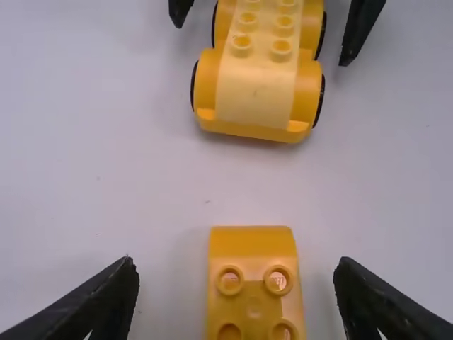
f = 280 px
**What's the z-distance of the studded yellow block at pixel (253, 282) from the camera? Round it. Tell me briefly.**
Roughly 9 centimeters.

